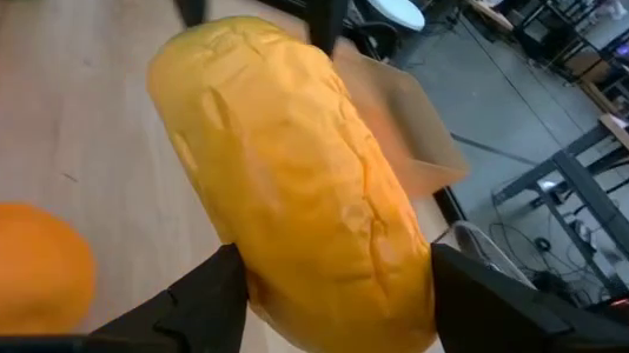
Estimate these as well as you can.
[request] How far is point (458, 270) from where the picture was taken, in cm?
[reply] Approx. 8.5 centimetres
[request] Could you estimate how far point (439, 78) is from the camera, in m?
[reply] Approx. 3.783 metres
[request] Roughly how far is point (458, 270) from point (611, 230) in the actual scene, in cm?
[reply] Approx. 252.9 centimetres
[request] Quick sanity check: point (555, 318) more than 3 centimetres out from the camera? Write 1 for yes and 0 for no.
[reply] 1
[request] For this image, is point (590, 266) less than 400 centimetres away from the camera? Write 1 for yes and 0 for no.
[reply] 1
